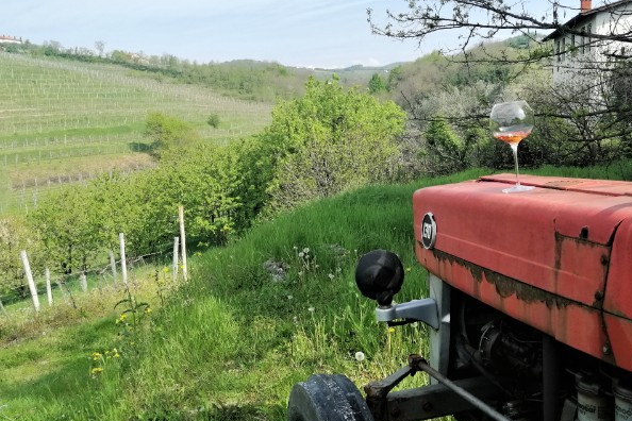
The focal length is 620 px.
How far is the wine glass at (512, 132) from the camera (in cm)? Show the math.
Edges: (511, 100), (511, 192)
Physical size ≈ 29.6 cm
Size in the image = 192 - 100 = 92 px
Distance = focal length * physical size / size in the image = 620 * 29.6 / 92 = 199.5 cm
